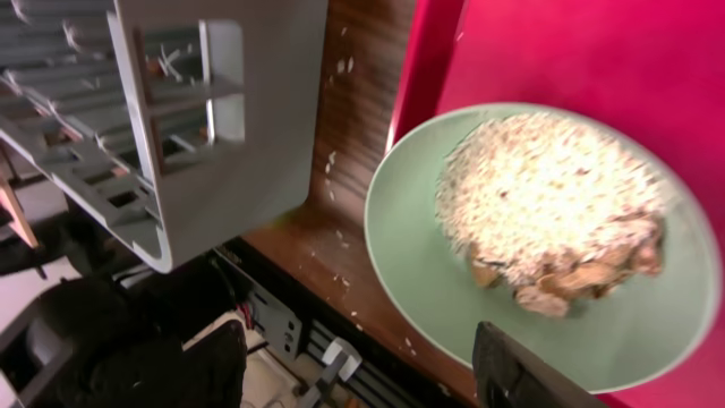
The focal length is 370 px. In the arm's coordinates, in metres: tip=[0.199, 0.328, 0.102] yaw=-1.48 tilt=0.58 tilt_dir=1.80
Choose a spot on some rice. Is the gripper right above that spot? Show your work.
Rice: pixel (542, 180)
Where the gripper would land: (484, 187)
Gap right in the image ≈ 0.023 m
Gap up in the image ≈ 0.011 m
Image right, in the arm's axes = (cos(yaw), sin(yaw)) = (cos(-1.48), sin(-1.48)) = (0.091, -0.996)
Image up, in the arm's axes = (-sin(yaw), cos(yaw)) = (0.996, 0.091)
Move = gap right * image right + gap up * image up = 0.023 * (0.091, -0.996) + 0.011 * (0.996, 0.091) = (0.013, -0.022) m
Target = tip + move = (0.199, 0.328) + (0.013, -0.022) = (0.212, 0.306) m
Length of the move = sqrt(0.013^2 + (-0.022)^2) = 0.026 m
Lined up (within 0.02 m)? 0.026 >= 0.02, so no
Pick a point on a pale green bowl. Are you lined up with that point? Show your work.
Pale green bowl: pixel (623, 341)
Where the gripper would land: (484, 187)
Gap right in the image ≈ 0.071 m
Gap up in the image ≈ -0.050 m
Image right, in the arm's axes = (cos(yaw), sin(yaw)) = (cos(-1.48), sin(-1.48)) = (0.091, -0.996)
Image up, in the arm's axes = (-sin(yaw), cos(yaw)) = (0.996, 0.091)
Move = gap right * image right + gap up * image up = 0.071 * (0.091, -0.996) + (-0.050) * (0.996, 0.091) = (-0.043, -0.075) m
Target = tip + move = (0.199, 0.328) + (-0.043, -0.075) = (0.156, 0.253) m
Length of the move = sqrt((-0.043)^2 + (-0.075)^2) = 0.086 m
Lined up (within 0.02 m)? 0.086 >= 0.02, so no
